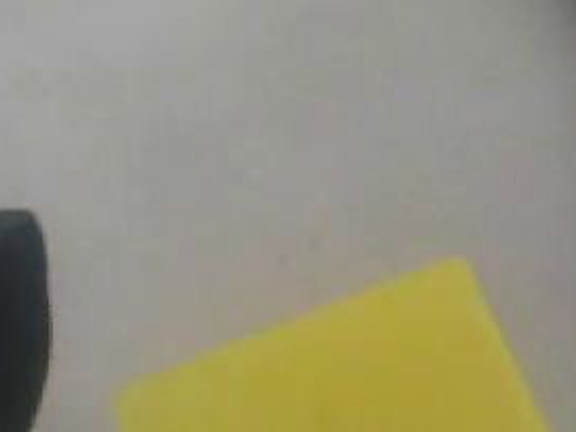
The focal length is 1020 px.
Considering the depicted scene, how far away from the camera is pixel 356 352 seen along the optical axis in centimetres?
16.4

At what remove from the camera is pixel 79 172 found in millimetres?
233

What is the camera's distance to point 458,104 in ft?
0.809

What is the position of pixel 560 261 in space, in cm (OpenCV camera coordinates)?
(6.3, 1.0, 23.6)

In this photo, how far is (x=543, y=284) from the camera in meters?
0.234

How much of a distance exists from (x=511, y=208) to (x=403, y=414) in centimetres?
9.0

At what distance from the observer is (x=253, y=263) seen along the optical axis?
230 millimetres

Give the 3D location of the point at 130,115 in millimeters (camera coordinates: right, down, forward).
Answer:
(-37, -23, 238)

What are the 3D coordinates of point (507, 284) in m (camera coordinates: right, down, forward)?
(0.050, 0.015, 0.233)

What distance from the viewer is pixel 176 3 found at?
249mm

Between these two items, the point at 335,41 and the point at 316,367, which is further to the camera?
the point at 335,41

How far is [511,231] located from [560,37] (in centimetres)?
5.5

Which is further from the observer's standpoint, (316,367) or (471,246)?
(471,246)

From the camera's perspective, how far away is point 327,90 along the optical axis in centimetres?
24.5

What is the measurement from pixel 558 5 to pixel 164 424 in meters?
0.157

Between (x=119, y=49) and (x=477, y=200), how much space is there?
9.2 centimetres

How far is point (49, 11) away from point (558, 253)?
0.437 feet

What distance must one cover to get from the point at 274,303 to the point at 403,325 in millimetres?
64

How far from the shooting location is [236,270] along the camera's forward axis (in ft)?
0.752

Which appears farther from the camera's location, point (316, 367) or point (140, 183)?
point (140, 183)

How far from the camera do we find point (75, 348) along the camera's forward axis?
0.725 feet
